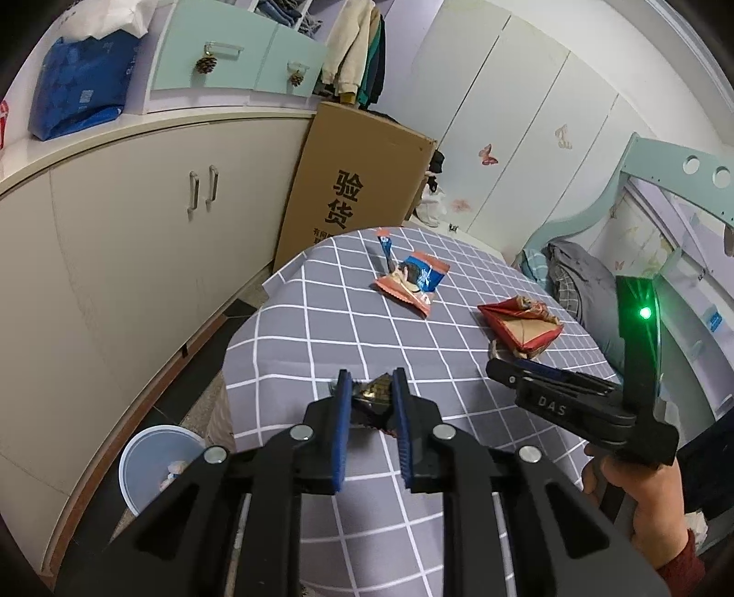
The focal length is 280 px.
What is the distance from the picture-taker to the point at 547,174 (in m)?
1.287

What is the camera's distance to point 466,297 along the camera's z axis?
34.0cm

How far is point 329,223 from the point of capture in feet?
3.516

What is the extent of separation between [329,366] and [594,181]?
6.251ft

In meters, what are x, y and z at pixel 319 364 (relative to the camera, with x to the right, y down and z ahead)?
(-0.035, 0.039, 0.189)

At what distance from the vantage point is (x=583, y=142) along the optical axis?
3.570ft

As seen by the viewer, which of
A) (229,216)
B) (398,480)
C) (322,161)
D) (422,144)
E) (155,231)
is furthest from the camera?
(322,161)

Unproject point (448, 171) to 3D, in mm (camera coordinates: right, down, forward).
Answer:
(462, -786, 1469)

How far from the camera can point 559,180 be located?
4.195 feet

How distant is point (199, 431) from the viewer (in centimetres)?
68.6

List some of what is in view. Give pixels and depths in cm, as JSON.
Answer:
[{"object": "bed", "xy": [573, 276], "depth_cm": 113.2}, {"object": "grey checked tablecloth", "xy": [321, 322], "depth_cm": 22.0}, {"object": "pale blue bin", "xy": [156, 464], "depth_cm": 46.6}, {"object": "tall cardboard box", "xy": [358, 179], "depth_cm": 95.0}, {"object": "crumpled dark gold wrapper", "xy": [374, 391], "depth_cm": 12.0}]

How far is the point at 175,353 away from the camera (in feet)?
2.475

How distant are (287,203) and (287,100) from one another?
442mm

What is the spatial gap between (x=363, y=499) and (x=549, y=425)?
0.204 meters

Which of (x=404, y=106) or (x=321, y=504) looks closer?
(x=321, y=504)

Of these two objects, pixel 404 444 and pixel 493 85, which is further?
pixel 493 85

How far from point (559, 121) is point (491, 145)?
48.7cm

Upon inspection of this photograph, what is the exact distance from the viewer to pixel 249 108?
588 millimetres
